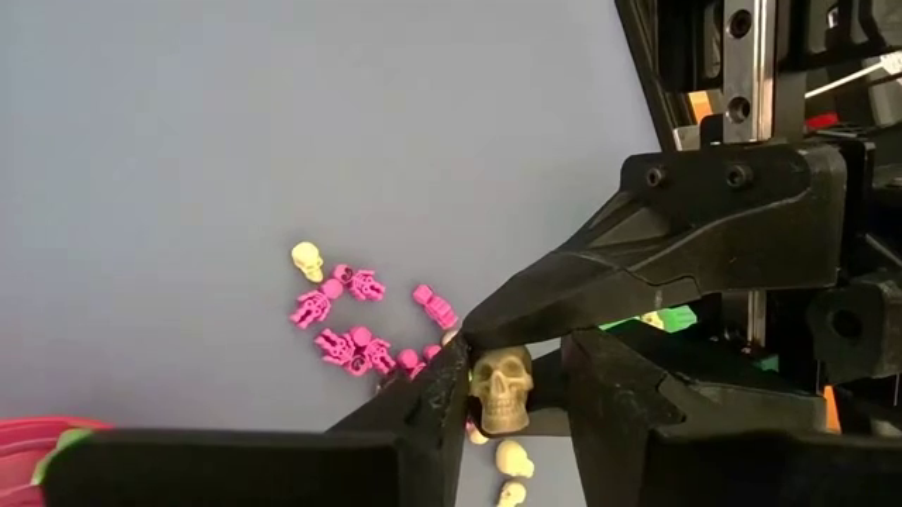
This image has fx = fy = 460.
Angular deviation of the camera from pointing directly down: 36 deg
